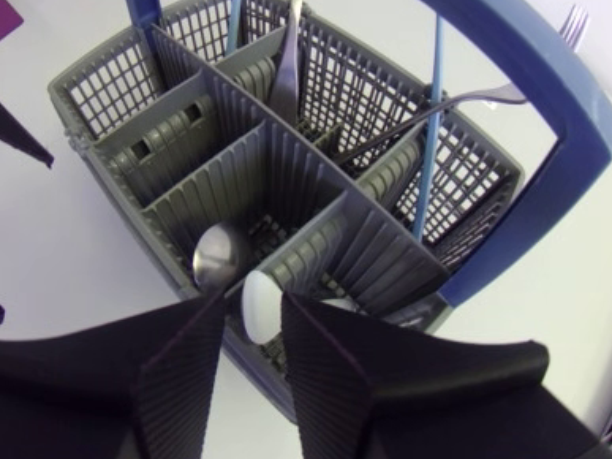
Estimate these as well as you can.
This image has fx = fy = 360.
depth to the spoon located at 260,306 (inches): 5
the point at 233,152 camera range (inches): 6
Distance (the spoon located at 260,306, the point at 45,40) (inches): 19
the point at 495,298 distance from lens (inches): 10
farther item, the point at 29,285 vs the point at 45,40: point at 45,40
